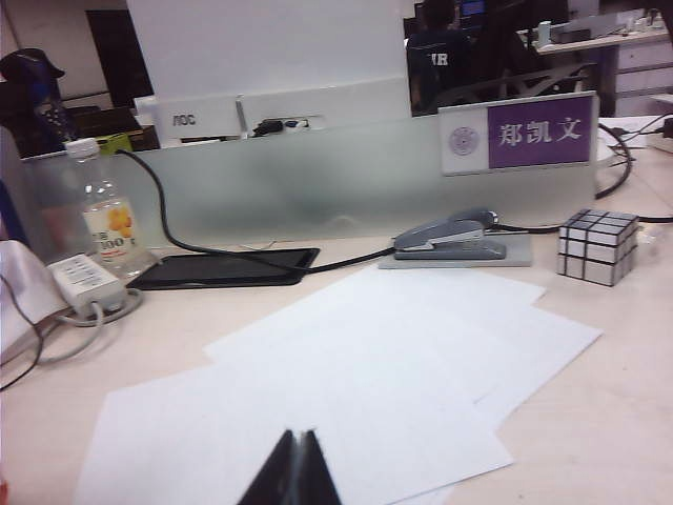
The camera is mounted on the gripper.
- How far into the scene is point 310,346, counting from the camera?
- Approx. 47.2 cm
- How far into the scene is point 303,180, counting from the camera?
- Approx. 71.4 cm
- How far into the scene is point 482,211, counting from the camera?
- Approx. 56.8 cm
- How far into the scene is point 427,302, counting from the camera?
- Approx. 51.3 cm
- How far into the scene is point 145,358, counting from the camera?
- Approx. 50.3 cm
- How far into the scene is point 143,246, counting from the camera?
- Approx. 73.8 cm
